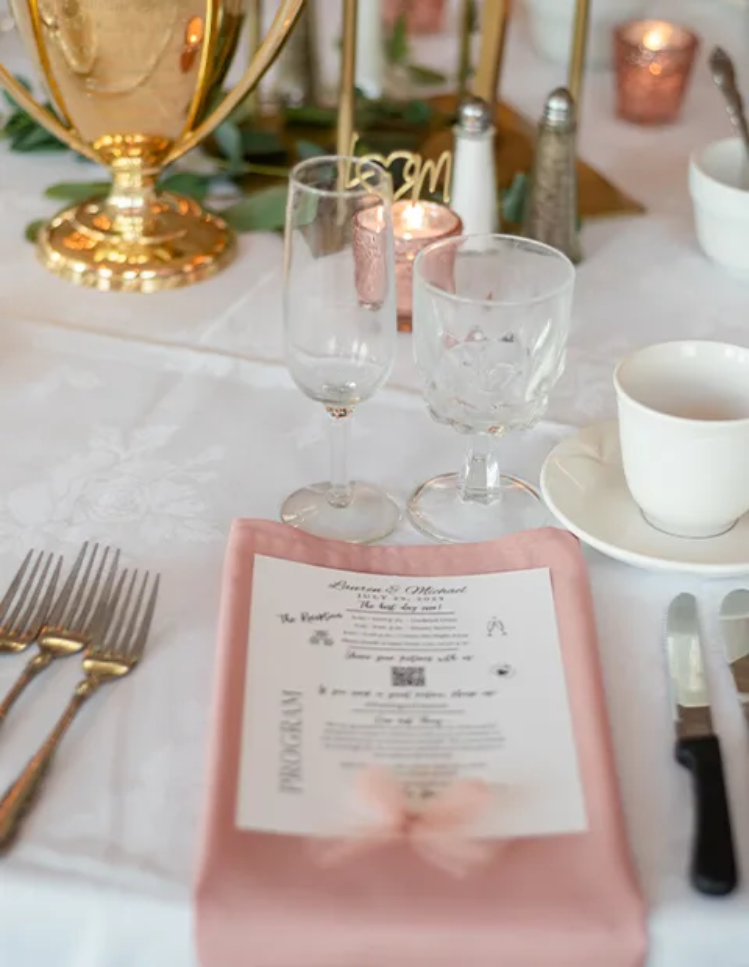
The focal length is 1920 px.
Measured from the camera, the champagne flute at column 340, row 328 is 89 cm away.
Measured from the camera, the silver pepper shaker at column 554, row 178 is 115 cm away.
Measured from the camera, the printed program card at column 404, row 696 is 77 cm away.
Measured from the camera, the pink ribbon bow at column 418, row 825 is 71 cm away.
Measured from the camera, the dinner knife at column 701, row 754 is 75 cm away.
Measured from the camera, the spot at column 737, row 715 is 79 cm away.
